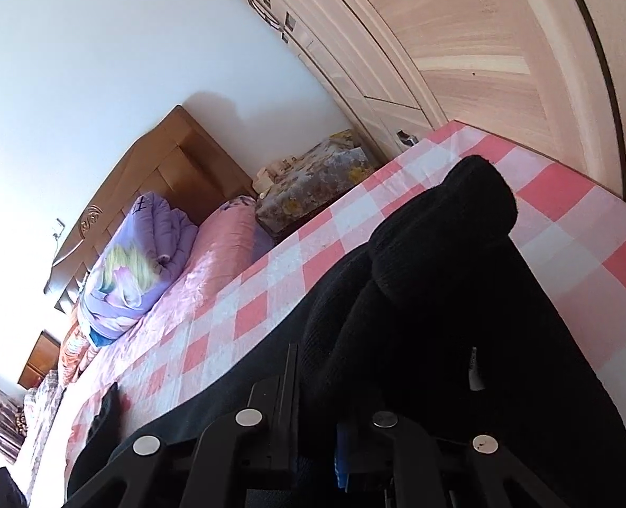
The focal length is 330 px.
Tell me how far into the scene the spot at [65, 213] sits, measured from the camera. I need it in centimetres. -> 167.1 cm
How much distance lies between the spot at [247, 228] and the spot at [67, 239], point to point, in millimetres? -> 1410 mm
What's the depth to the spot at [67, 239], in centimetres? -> 170.9 cm
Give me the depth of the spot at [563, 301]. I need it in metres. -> 0.156 m
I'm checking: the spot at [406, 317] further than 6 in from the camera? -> nope
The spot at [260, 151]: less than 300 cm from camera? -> yep
